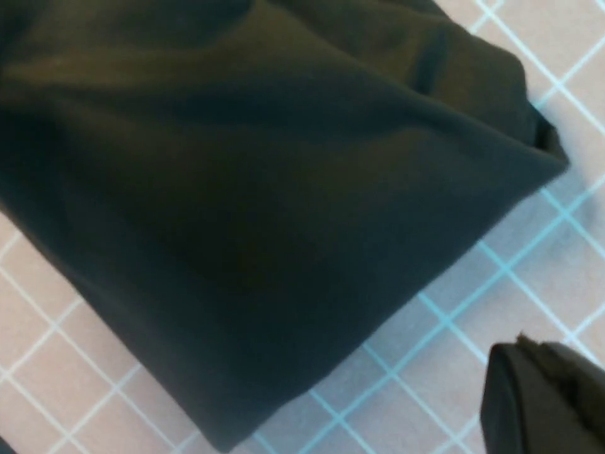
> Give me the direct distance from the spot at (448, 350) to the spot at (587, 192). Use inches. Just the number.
4.2
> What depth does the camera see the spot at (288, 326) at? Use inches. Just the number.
11.4
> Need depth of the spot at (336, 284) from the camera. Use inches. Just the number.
11.1
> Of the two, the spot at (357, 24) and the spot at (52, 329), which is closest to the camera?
spot at (357, 24)
